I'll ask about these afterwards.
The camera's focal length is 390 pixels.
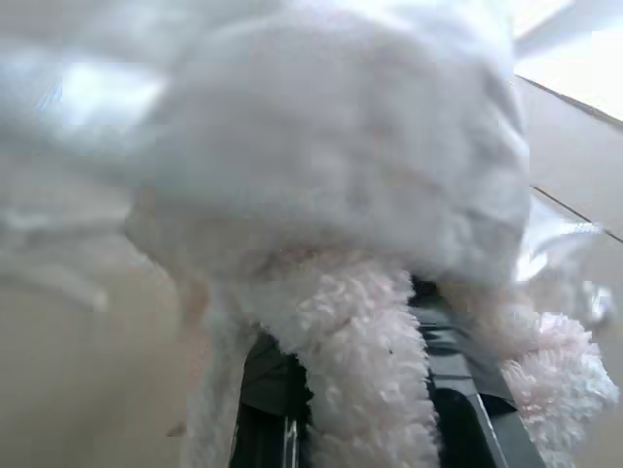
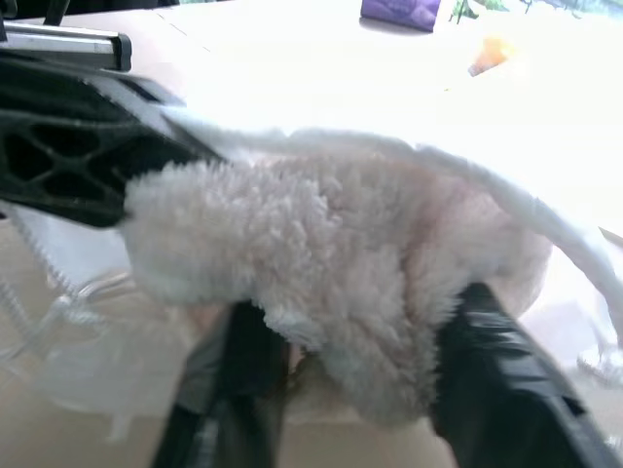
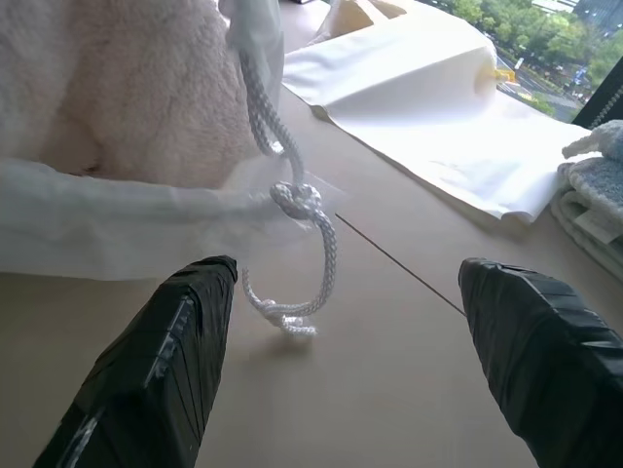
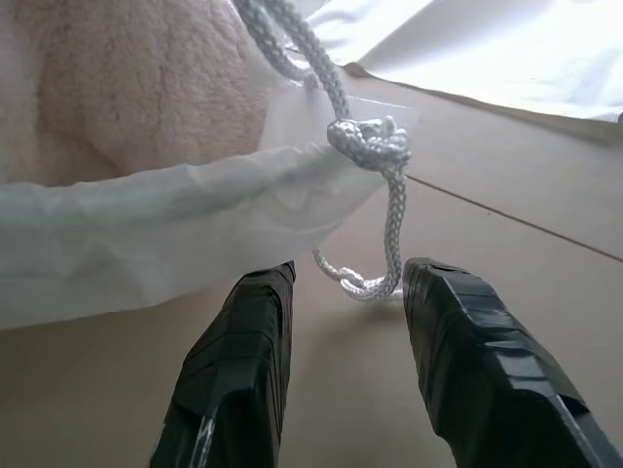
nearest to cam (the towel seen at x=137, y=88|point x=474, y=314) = point x=474, y=314
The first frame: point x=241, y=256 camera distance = 6.3cm
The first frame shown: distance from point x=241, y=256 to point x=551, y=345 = 7.3cm
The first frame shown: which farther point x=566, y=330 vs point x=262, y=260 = point x=566, y=330
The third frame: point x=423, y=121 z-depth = 38.5cm
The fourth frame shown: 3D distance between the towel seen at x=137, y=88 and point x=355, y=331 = 8.7cm
